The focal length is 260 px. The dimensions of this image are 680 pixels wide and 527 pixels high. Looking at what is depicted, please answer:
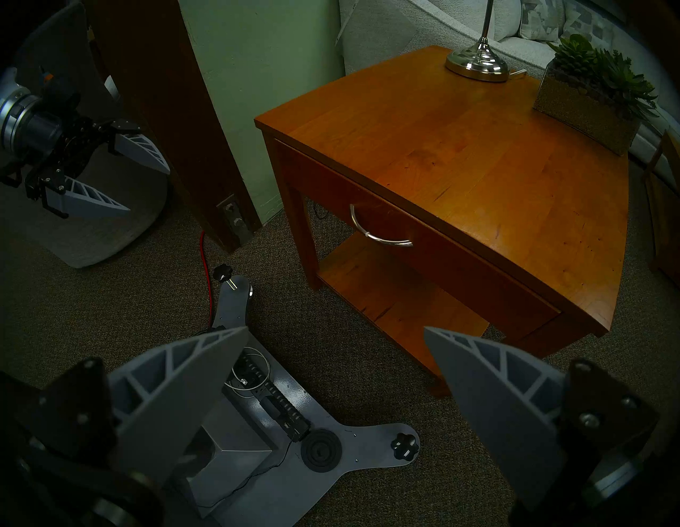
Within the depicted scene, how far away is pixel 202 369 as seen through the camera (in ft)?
0.26

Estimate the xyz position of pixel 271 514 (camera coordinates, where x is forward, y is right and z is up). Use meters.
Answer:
(0.493, -0.148, -0.586)

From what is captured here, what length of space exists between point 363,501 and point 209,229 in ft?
3.25

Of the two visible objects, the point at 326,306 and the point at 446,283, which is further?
the point at 326,306

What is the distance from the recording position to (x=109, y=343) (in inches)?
33.20

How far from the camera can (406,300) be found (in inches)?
29.97

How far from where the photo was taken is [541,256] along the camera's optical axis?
0.24 metres

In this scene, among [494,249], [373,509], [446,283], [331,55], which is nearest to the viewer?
[494,249]

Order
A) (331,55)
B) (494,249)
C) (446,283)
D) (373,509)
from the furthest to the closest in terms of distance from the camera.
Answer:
(331,55), (373,509), (446,283), (494,249)

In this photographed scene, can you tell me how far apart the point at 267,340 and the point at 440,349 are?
0.82 m

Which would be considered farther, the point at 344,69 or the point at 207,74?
the point at 344,69

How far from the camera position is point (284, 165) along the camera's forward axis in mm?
461

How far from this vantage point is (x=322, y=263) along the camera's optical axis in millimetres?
854

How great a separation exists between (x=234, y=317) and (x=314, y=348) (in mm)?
267

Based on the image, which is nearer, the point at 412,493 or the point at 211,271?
the point at 412,493

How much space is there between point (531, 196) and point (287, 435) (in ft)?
2.25

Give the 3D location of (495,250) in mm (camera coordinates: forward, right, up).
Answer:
(250, 163, 11)

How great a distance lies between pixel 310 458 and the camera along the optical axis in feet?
1.82

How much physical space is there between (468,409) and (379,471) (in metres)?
0.75

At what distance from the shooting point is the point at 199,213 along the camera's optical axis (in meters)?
0.86

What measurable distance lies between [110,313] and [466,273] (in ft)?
4.08

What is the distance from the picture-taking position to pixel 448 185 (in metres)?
0.31

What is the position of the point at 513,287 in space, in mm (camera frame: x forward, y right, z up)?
(258, 189, -28)
